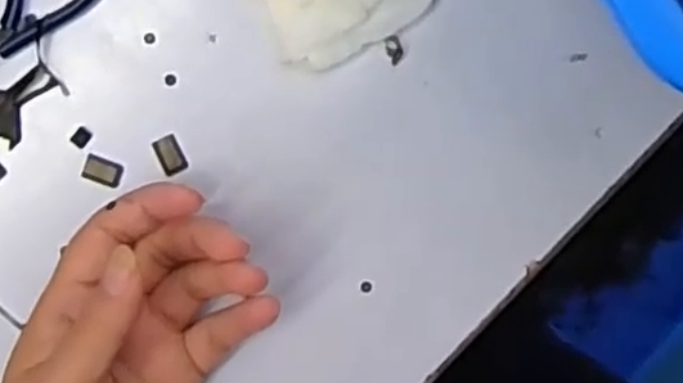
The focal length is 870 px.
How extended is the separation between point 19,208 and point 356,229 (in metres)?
0.15

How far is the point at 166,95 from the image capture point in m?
0.37

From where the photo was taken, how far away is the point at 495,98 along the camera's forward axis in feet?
1.25

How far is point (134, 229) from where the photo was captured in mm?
346

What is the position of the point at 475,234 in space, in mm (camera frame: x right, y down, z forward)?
(59, 19, 388)

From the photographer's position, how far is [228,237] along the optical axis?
33.7cm

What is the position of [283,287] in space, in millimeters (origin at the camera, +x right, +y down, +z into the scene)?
(-26, 42, 384)

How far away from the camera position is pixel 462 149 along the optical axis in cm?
38.4

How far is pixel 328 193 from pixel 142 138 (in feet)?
0.28

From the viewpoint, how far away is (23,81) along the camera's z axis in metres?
0.36

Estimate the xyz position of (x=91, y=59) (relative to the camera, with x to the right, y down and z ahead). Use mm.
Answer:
(-106, -56, 367)

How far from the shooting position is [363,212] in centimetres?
38.2

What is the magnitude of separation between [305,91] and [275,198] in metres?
0.05

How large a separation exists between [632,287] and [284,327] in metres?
0.84

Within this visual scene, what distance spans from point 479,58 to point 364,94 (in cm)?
5.2

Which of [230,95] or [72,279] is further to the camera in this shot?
[230,95]

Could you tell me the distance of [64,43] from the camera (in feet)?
1.20

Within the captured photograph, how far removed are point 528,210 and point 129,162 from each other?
17.7 cm

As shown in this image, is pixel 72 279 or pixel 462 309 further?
pixel 462 309

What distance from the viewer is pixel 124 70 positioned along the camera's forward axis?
0.37 meters

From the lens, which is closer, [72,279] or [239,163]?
[72,279]
